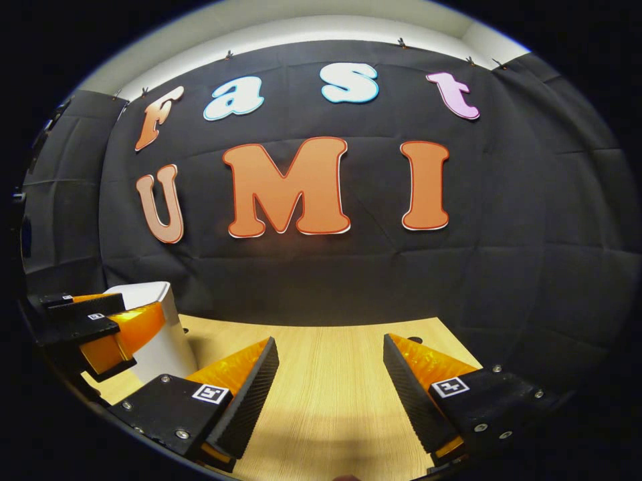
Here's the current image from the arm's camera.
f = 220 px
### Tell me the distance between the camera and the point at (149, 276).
approximately 64.4 cm

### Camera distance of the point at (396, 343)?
approximately 12.0 cm

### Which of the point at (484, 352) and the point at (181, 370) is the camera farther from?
the point at (484, 352)

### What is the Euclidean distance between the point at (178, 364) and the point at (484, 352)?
approximately 117.9 cm

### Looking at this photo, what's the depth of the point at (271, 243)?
approximately 60.6 cm

